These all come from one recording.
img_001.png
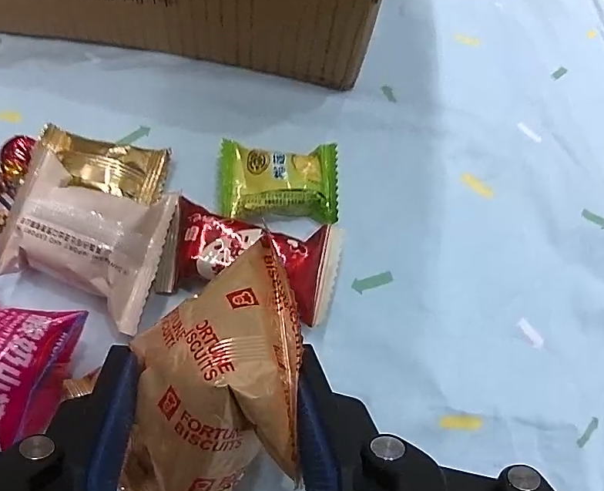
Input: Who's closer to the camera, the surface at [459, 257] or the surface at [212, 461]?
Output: surface at [212, 461]
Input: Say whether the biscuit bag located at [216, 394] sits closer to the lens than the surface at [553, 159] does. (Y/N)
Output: Y
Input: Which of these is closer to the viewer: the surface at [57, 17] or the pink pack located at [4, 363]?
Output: pink pack located at [4, 363]
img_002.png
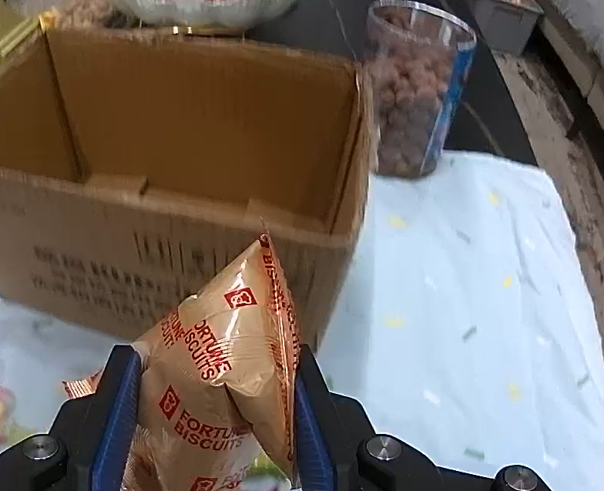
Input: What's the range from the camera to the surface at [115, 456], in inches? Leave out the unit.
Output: 3.1
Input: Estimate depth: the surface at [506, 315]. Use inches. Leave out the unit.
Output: 14.2
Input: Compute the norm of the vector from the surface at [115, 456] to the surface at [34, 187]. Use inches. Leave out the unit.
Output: 6.2
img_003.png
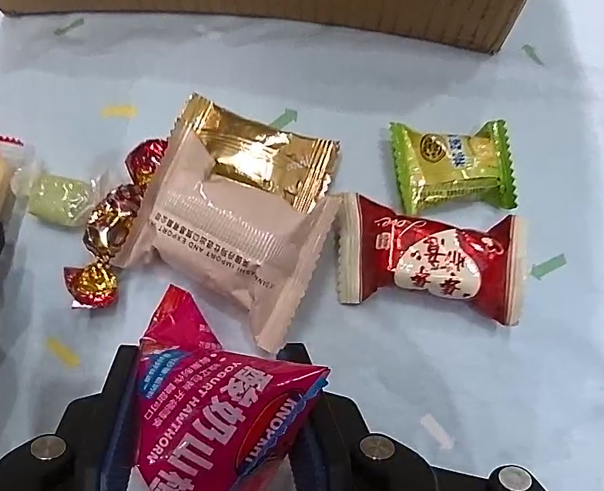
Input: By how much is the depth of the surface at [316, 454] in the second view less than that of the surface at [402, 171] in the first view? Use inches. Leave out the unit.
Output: 4.3
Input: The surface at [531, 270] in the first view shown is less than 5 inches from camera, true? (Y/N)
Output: N
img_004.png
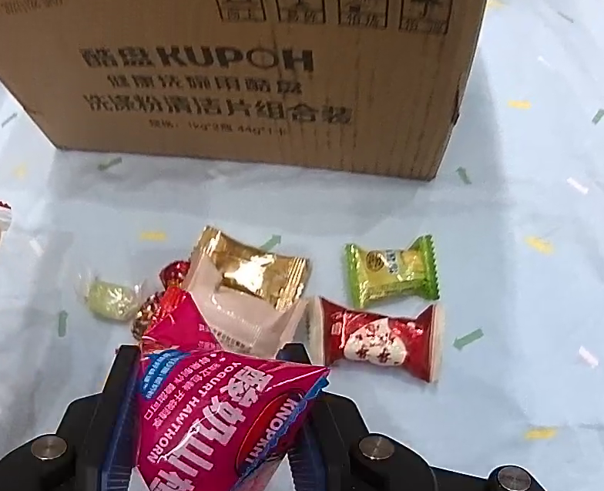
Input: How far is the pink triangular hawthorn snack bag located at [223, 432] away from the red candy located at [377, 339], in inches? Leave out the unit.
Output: 5.1
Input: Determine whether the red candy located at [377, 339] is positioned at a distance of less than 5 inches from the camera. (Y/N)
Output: N
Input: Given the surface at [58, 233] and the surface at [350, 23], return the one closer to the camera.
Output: surface at [350, 23]
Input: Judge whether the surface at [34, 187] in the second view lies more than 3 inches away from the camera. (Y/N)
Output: Y
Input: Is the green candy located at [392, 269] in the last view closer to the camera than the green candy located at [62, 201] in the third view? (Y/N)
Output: N
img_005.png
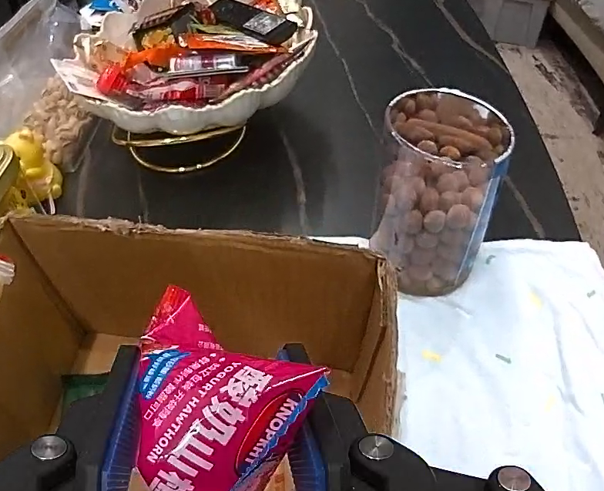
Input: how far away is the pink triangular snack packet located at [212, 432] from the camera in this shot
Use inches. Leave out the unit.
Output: 3.5
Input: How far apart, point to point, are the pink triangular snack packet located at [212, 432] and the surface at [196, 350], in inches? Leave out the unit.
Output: 1.0
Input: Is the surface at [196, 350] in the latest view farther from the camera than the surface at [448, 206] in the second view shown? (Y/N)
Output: N
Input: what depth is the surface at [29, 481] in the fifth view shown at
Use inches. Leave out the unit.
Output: 2.4
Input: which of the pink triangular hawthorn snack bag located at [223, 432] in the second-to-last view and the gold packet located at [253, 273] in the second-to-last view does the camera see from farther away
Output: gold packet
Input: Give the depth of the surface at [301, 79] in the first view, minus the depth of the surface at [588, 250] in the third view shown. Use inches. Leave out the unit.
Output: 1.8
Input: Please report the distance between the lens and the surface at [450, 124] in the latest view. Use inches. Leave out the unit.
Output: 14.3
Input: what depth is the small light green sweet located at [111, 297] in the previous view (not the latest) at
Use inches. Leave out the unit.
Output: 9.1
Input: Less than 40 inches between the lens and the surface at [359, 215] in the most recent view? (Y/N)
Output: Y
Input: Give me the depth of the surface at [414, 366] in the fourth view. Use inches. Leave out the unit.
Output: 8.1
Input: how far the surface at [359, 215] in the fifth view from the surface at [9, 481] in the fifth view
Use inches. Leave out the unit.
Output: 16.5
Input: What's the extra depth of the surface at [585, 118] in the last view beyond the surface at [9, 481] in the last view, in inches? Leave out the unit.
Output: 45.3
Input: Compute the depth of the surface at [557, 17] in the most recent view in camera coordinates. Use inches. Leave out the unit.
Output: 50.7
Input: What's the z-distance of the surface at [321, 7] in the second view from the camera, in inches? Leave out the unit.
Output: 27.0
